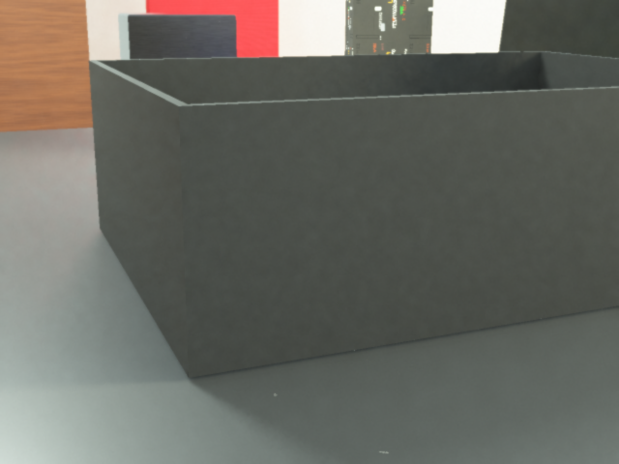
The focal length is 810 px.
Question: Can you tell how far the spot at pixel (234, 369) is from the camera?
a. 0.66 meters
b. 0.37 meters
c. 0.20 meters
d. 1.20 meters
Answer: b

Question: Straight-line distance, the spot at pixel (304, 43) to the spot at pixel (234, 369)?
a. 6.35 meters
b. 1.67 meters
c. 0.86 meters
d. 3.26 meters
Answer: d

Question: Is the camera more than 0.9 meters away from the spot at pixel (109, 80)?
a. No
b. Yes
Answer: a

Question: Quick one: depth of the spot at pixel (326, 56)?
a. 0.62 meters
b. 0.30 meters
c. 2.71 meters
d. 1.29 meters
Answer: a

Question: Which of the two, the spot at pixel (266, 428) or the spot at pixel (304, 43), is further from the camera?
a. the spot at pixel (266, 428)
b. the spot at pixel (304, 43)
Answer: b

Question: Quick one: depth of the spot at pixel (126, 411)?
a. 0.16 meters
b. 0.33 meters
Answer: b

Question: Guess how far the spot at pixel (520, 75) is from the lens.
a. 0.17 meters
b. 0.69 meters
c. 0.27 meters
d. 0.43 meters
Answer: b

